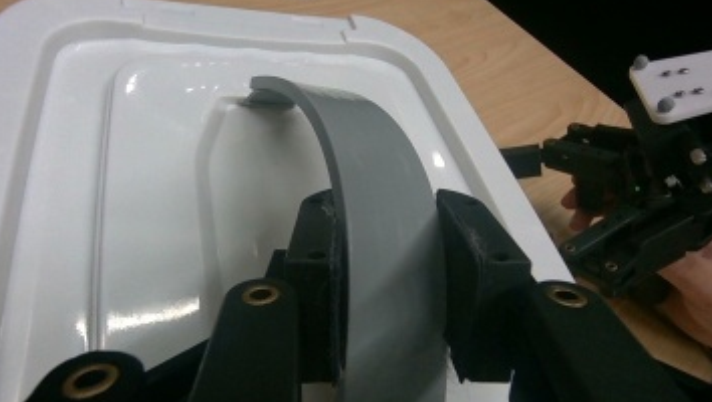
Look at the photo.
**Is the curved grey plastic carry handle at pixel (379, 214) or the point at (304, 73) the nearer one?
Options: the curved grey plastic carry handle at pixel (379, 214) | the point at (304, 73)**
the curved grey plastic carry handle at pixel (379, 214)

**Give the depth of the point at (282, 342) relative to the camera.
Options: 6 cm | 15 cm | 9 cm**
6 cm

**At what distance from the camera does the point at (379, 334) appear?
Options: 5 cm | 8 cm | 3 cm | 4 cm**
8 cm

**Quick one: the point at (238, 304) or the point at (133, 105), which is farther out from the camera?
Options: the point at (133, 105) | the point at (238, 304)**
the point at (133, 105)

